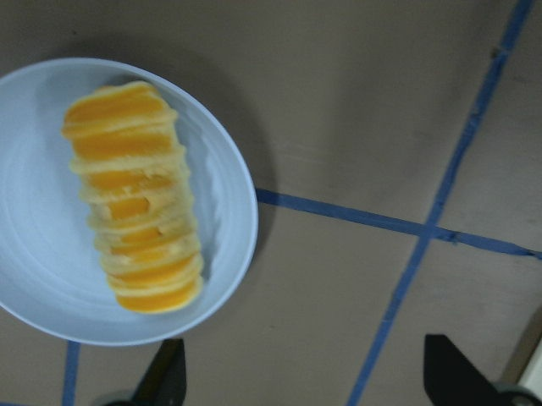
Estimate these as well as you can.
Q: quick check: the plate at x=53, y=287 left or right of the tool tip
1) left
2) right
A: 1
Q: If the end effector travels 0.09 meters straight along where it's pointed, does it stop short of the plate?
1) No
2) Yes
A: 2
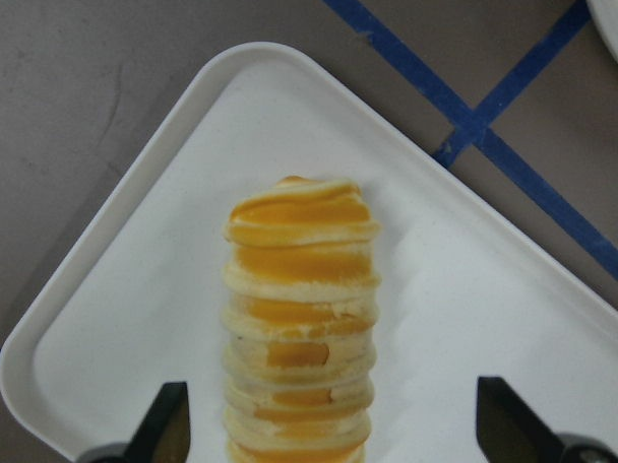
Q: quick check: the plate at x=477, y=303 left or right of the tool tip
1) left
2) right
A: 2
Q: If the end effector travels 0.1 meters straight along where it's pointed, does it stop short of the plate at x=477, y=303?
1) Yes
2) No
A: 2
